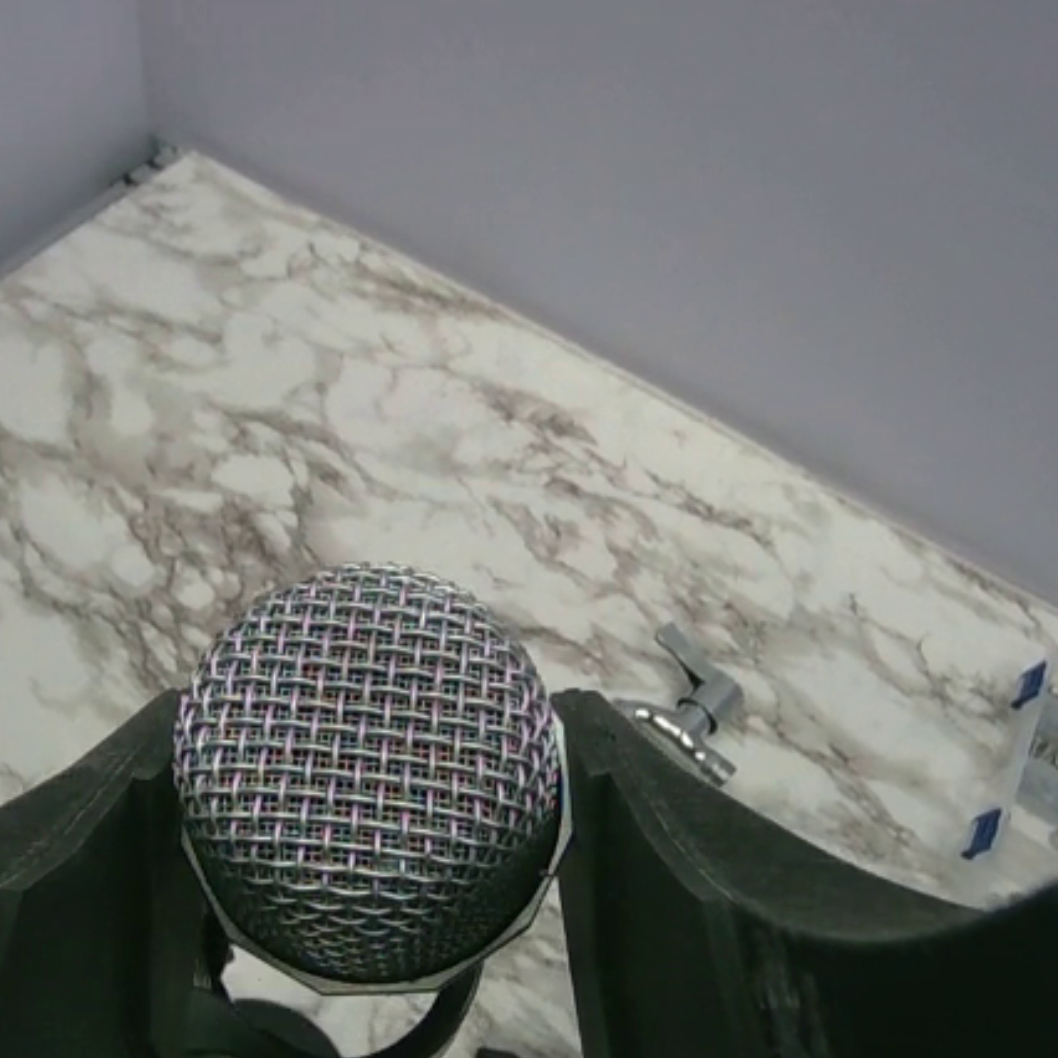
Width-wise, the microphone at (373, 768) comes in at 1.8 inches.
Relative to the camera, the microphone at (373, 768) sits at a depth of 4.3 inches.
